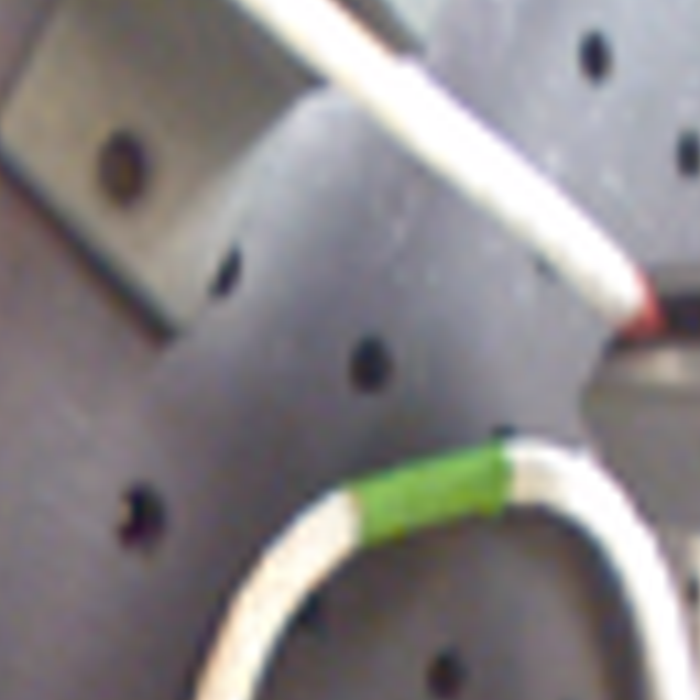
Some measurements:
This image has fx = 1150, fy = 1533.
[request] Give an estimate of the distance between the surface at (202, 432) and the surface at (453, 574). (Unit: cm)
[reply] 4.0 centimetres
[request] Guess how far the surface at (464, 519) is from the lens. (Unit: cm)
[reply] 15.4 centimetres
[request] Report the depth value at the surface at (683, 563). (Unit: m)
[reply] 0.179 metres
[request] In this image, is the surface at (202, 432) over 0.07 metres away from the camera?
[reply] yes
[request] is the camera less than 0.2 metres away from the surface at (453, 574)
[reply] yes
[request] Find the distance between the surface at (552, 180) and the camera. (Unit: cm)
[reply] 16.3 centimetres
